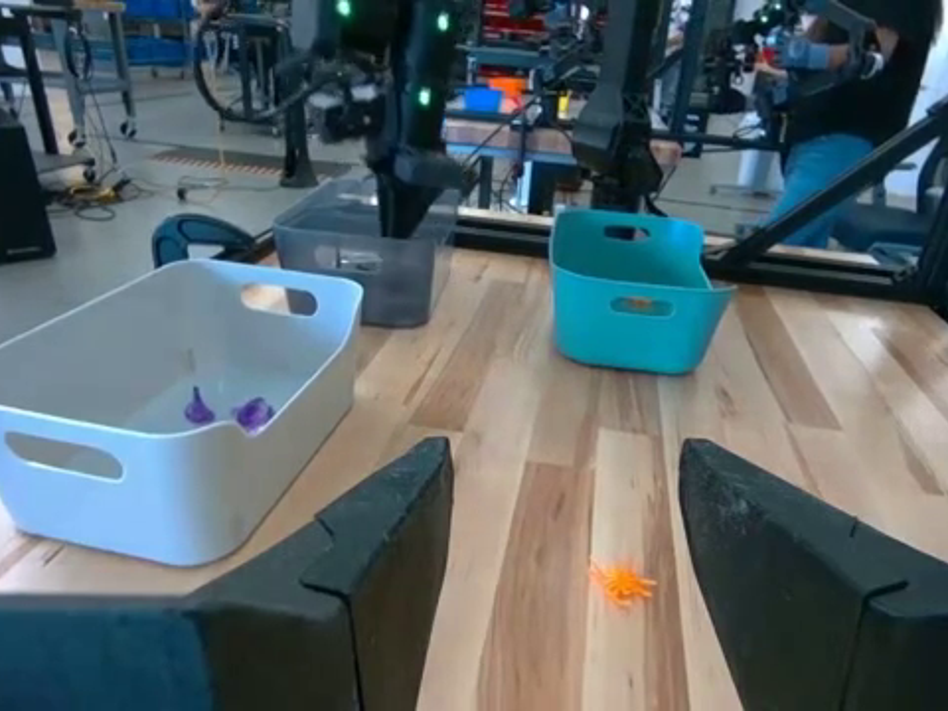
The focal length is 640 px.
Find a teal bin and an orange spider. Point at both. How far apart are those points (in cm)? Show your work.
Teal bin: at (638, 303), depth ≈ 49.4 cm
Orange spider: at (625, 589), depth ≈ 31.6 cm
Gap in the image plane ≈ 16.3 cm
Depth gap = 49.4 - 31.6 = 17.8 cm
Straight-line distance = √(gap in the image plane² + depth gap²) = √(16.3² + 17.8²) = 24.1 cm
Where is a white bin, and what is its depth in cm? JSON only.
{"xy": [129, 482], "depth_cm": 27.9}
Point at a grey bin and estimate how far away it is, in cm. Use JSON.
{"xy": [326, 237], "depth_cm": 51.6}
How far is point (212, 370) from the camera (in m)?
0.458
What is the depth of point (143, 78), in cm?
557.9
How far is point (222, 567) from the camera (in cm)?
30.9
